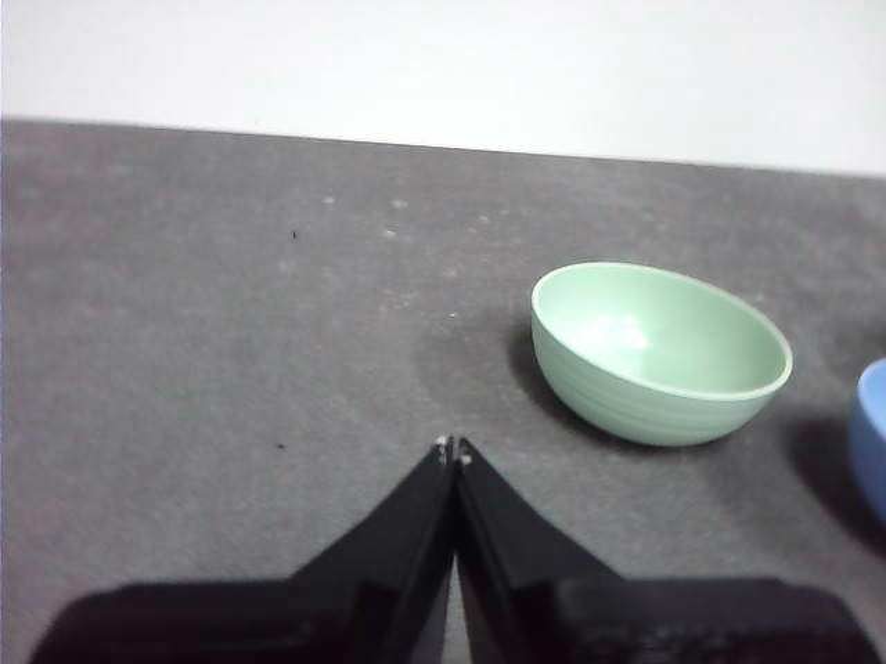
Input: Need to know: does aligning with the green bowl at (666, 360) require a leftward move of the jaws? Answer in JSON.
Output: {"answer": false}
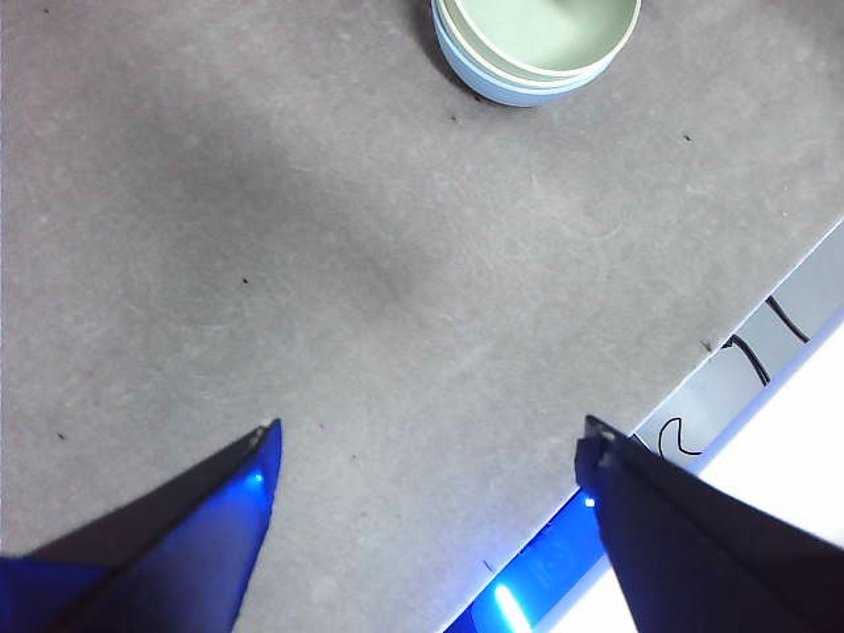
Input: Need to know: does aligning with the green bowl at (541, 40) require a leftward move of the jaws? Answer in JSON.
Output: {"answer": false}
